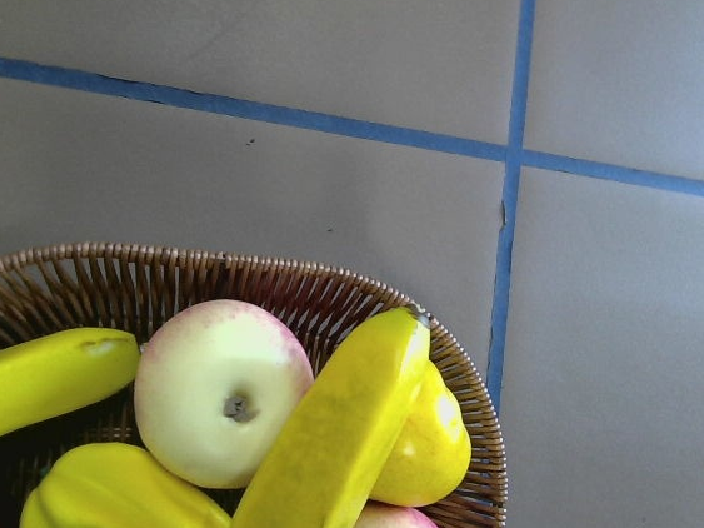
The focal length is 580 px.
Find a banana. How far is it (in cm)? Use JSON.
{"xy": [23, 384], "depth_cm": 23.6}
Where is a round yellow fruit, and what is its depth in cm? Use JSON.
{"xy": [425, 468], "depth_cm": 25.1}
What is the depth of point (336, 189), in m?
0.327
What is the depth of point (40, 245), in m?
0.290
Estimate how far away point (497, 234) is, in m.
0.349
